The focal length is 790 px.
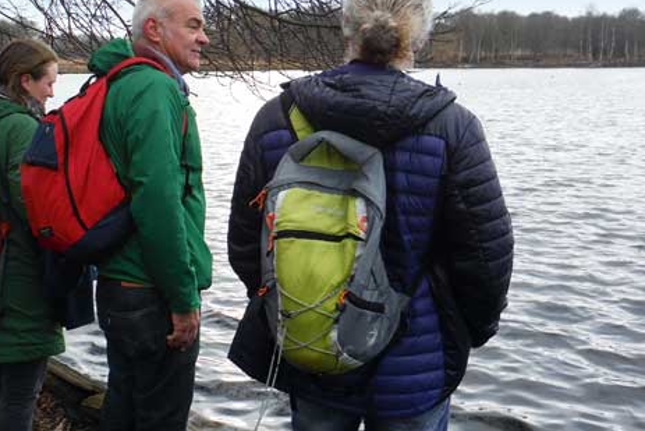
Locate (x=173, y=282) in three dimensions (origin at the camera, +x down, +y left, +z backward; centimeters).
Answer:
(21, 46, -245)

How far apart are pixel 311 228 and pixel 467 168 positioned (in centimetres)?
43

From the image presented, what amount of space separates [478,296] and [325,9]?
10.7 ft

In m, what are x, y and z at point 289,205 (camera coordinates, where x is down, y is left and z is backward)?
(-0.03, 0.09, -2.11)

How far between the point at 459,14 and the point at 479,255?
2487mm

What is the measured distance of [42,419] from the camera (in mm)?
4498

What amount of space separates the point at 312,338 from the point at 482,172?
2.04 feet

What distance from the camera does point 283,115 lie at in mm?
2232

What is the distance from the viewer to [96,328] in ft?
25.4

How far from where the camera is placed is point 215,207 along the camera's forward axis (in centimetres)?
1423

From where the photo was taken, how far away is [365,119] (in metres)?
2.04

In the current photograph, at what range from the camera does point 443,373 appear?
220 centimetres

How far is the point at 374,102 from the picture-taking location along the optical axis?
6.67 feet

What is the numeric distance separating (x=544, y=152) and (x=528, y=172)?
3840 millimetres

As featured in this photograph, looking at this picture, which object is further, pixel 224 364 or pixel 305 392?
pixel 224 364

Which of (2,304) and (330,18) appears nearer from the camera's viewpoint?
(2,304)

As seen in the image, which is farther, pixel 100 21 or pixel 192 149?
pixel 100 21

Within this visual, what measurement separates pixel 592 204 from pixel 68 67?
11.0 m

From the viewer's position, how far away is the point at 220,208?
554 inches

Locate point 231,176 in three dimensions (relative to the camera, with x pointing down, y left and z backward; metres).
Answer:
(-0.88, 2.05, -17.83)

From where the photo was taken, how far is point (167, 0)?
2.63 meters

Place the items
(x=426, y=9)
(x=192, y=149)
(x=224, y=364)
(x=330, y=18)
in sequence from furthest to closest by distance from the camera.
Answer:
(x=224, y=364), (x=330, y=18), (x=192, y=149), (x=426, y=9)

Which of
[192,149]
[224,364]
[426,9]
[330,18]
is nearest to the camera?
[426,9]
